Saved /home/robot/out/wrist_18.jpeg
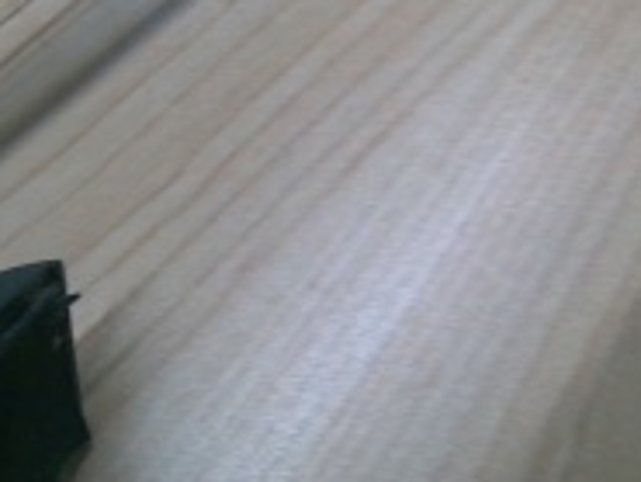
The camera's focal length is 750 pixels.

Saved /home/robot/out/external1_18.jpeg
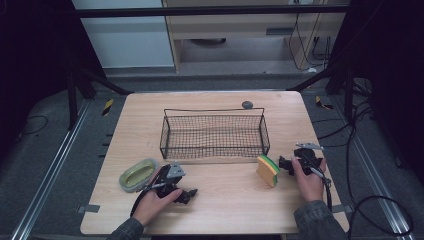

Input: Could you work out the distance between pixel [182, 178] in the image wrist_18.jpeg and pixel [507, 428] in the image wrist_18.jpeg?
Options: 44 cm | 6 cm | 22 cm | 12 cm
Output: 6 cm
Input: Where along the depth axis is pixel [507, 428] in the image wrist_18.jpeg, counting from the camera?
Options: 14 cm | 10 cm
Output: 10 cm
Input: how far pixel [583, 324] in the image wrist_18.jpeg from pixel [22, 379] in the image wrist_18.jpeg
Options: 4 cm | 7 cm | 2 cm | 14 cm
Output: 7 cm
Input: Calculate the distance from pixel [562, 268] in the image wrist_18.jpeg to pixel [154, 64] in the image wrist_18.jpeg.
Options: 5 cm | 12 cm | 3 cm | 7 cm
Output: 7 cm
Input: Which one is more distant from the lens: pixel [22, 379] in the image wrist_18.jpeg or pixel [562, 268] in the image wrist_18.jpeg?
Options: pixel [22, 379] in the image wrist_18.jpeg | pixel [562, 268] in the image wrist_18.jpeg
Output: pixel [562, 268] in the image wrist_18.jpeg
